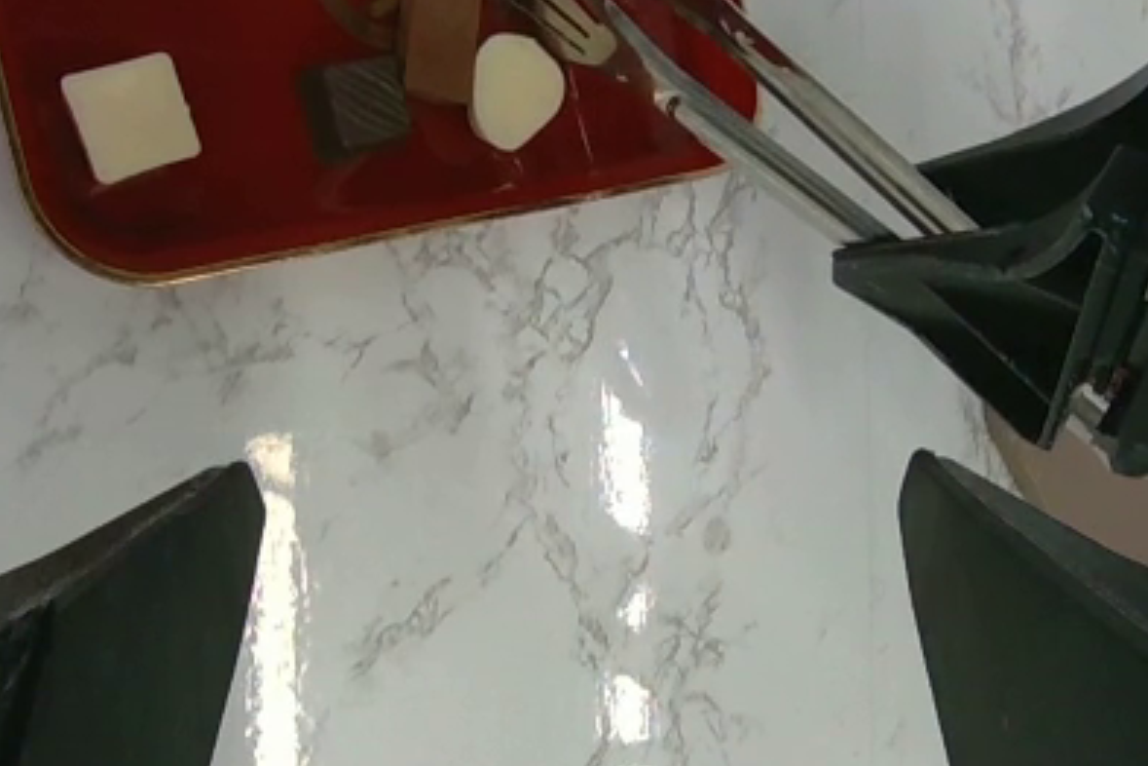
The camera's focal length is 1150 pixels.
### Hey, how wide's the chocolate at x=351, y=103? No need to be exact. Answer in a sentence.
The chocolate at x=351, y=103 measures 3 cm across.

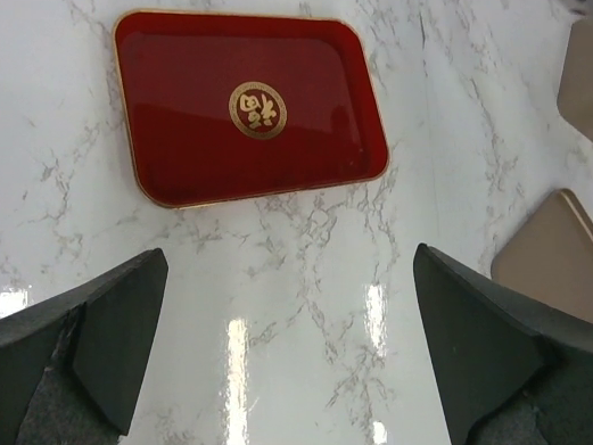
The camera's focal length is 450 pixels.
### Hey, how wide's the red tray? No need to be exact. Answer in a sentence.
The red tray measures 16 cm across.

